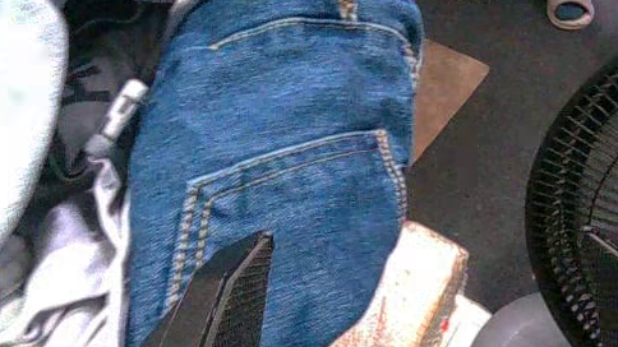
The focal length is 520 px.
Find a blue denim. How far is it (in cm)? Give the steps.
Position in the image: (277, 120)
Opposite edges: (143, 111), (405, 201)
Apparent size = √((405 − 143)² + (201 − 111)²) = 277 px
Real size ≈ 11.4 cm
Distance from the camera = focal length × real size / apparent size = 520 × 11.4 / 277 = 21.4 cm
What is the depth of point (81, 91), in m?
0.20
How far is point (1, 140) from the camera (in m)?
0.16
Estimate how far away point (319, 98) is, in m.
0.21
